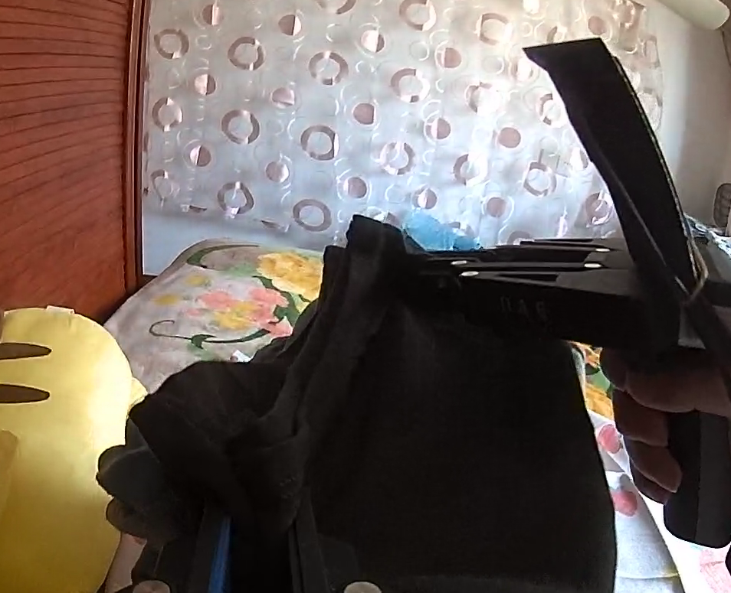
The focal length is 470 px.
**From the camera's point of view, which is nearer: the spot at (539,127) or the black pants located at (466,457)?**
The black pants located at (466,457)

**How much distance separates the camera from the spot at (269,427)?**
Around 10.1 centimetres

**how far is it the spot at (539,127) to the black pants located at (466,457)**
Around 205.2 centimetres

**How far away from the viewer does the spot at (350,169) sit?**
Around 194.2 centimetres

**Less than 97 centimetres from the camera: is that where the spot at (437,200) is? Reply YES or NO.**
NO

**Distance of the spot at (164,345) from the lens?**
Around 73.6 centimetres

